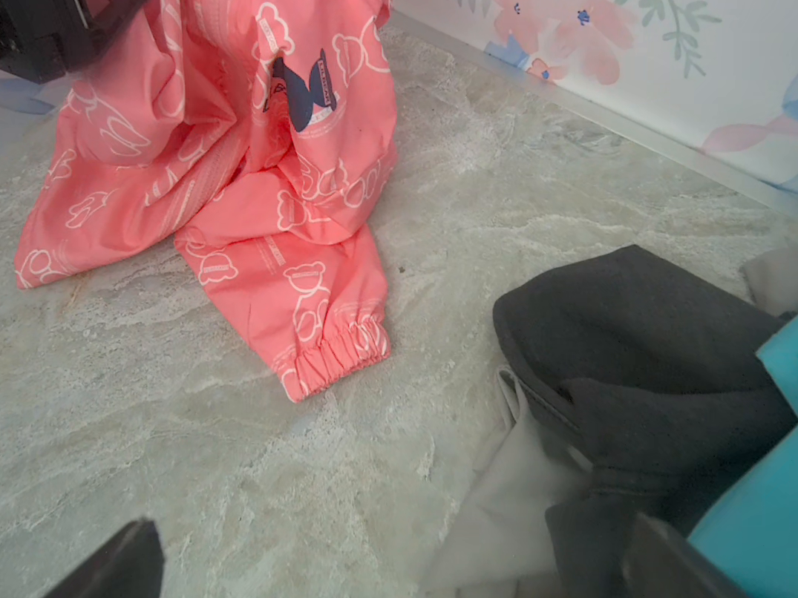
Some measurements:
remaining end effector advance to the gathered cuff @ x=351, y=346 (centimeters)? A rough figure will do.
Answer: 23 cm
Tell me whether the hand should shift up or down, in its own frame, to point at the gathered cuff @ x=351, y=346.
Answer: down
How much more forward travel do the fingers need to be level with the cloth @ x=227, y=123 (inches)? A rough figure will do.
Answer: 13 in
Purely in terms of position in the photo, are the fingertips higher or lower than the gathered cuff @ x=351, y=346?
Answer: lower
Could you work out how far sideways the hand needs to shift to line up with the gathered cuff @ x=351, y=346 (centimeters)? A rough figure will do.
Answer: left by 3 cm
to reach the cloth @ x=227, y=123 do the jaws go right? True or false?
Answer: false
